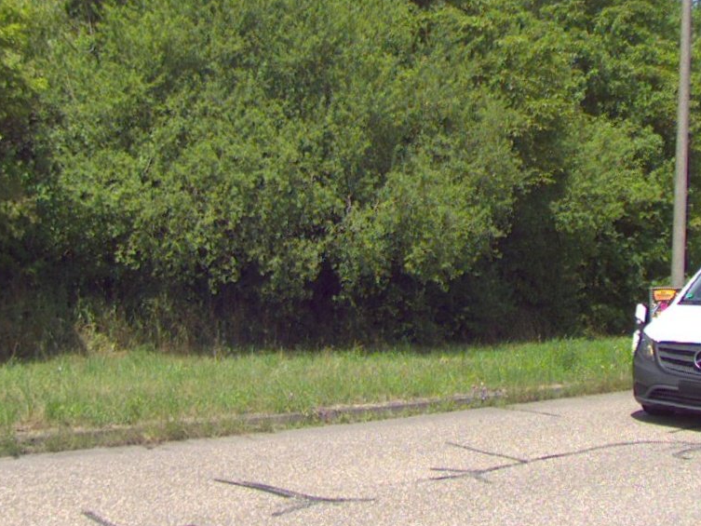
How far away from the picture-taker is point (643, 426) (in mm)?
9552

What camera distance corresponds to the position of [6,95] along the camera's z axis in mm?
15405

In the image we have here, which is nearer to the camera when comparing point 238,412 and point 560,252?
point 238,412

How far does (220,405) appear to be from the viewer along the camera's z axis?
8608 millimetres

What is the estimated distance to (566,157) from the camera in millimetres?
19067

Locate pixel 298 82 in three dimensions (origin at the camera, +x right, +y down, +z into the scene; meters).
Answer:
(-0.87, -2.83, 15.15)

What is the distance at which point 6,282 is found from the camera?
14.5m

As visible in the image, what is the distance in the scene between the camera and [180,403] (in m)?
8.16

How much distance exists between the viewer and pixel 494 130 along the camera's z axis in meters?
15.9

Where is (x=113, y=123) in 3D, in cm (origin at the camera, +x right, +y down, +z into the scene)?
(-392, -222, 1495)

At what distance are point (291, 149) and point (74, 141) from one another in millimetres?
4910

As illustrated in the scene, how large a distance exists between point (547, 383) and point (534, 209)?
7635 mm

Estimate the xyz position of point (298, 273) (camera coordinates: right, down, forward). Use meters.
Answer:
(-0.85, 0.15, 14.59)

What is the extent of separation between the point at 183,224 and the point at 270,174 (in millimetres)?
1623

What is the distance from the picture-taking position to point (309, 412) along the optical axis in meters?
9.05

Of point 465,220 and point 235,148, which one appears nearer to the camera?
point 235,148

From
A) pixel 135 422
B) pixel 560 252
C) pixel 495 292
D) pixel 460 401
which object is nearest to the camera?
pixel 135 422

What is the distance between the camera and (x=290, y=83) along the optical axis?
15783mm

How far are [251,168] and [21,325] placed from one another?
423cm

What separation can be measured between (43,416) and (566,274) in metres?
16.0

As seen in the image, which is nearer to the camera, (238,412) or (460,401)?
(238,412)

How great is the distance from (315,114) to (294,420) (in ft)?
23.4

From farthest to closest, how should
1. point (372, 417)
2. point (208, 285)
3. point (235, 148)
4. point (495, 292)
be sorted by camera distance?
point (495, 292), point (208, 285), point (235, 148), point (372, 417)
